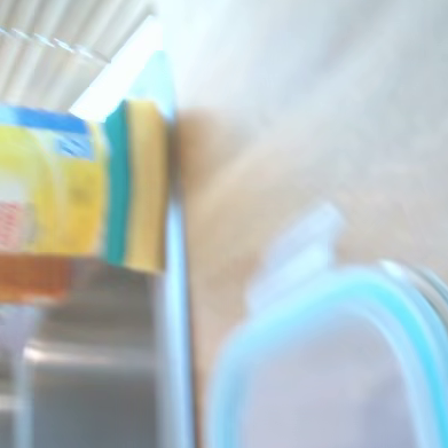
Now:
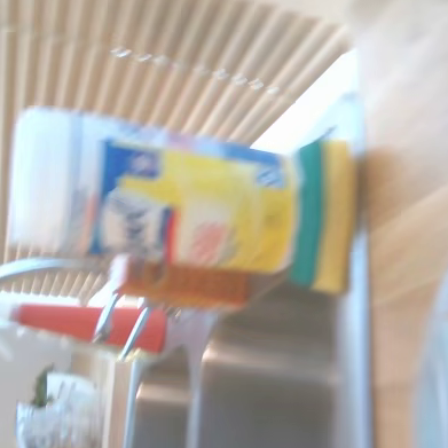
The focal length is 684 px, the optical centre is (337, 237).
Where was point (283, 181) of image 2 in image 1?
[90, 149]
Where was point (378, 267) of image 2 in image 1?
[195, 240]
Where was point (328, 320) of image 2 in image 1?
[148, 303]
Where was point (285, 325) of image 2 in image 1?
[107, 313]
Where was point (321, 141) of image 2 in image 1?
[126, 102]
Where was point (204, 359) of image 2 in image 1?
[28, 358]
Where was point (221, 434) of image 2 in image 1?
[50, 439]
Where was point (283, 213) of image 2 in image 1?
[93, 188]
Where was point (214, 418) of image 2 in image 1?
[42, 422]
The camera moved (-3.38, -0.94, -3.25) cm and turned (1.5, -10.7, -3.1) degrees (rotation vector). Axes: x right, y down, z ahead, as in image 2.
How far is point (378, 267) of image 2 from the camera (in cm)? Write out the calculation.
Same point in image 1: (195, 240)
Lens distortion: small
With the camera's turn undone = (195, 240) rotated by (-1.5, 10.7, 3.1) degrees = (324, 254)
Disparity in x = 324 - 378 = -54 px
Pixels from centre = 324 - 337 = -13 px
Depth = (focal length × move right - pixels from centre × move ahead) / disparity = (684 × (-3.38) - (-13) × (-3.25)) / (-54) = (-2311.92 - 42.25) / (-54) = -2354.17 / (-54) = 43.6 cm
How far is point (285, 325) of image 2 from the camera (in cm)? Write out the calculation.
Same point in image 1: (107, 313)
Lens distortion: small
With the camera's turn undone = (107, 313) rotated by (-1.5, 10.7, 3.1) degrees = (238, 319)
Disparity in x = 238 - 285 = -47 px
Pixels from centre = 238 - 337 = -99 px
Depth = (focal length × move right - pixels from centre × move ahead) / disparity = (684 × (-3.38) - (-99) × (-3.25)) / (-47) = (-2311.92 - 321.75) / (-47) = -2633.67 / (-47) = 56.0 cm
